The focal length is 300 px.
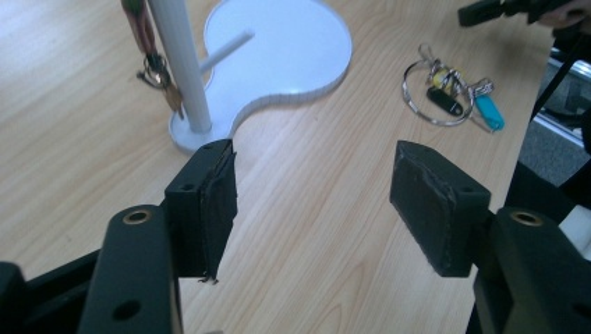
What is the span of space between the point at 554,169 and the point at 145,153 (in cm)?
129.9

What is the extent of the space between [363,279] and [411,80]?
0.789 ft

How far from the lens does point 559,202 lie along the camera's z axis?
402 mm

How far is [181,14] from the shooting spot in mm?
174

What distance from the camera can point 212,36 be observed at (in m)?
0.333

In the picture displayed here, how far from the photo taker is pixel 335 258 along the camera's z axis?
0.257m

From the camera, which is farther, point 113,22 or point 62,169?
point 113,22

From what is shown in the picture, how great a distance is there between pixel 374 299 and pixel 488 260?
0.196m

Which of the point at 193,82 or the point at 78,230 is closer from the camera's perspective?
the point at 193,82

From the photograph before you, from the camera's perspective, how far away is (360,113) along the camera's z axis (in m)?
0.328

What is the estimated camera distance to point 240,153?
28.8cm

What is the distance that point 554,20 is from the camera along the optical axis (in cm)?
33.5

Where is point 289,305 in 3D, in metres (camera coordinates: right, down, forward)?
(-0.004, 0.110, 0.237)

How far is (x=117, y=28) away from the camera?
0.334 meters

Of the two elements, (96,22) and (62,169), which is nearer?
(62,169)

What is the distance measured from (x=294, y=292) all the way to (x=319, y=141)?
145mm

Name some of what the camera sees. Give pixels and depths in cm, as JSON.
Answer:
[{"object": "pole", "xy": [183, 77], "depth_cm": 21.1}]

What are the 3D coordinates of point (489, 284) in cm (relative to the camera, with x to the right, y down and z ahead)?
(4.6, 2.8, 7.1)
